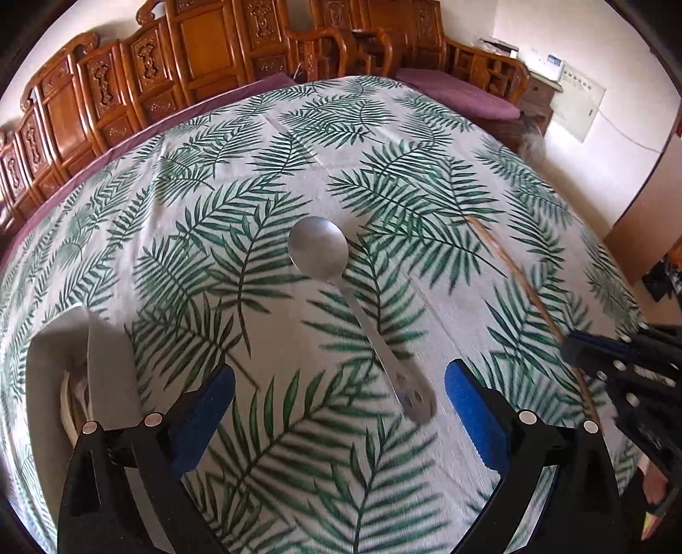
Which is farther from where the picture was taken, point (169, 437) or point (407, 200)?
point (407, 200)

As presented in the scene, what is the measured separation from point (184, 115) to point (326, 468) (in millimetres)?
1054

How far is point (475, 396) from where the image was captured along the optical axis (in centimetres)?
8.4

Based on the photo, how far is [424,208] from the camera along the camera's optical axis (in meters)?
0.226

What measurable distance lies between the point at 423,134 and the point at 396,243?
0.214 m

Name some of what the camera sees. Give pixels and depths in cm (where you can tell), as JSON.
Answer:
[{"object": "chopstick", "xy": [521, 276], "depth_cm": 18.9}, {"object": "metal spoon", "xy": [323, 256], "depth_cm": 18.9}, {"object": "grey fabric holder", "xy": [76, 367]}]

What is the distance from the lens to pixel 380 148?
10.96 inches

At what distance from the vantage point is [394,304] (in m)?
0.178

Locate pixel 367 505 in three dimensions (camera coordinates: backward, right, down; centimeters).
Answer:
(-11.4, 1.5, 12.5)

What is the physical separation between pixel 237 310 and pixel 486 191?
27.4 centimetres

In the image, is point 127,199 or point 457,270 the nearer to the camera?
point 457,270

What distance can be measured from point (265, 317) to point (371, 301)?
0.241 ft

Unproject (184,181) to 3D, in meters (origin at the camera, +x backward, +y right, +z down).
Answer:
(-0.260, -0.191, -0.133)

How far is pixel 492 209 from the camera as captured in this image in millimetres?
230

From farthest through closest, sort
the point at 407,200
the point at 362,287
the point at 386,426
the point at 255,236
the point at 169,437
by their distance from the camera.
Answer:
the point at 407,200 > the point at 255,236 > the point at 362,287 > the point at 386,426 > the point at 169,437

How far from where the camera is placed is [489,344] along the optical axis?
161 millimetres

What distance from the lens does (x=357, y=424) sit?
0.458 ft

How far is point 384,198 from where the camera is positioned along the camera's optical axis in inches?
9.11
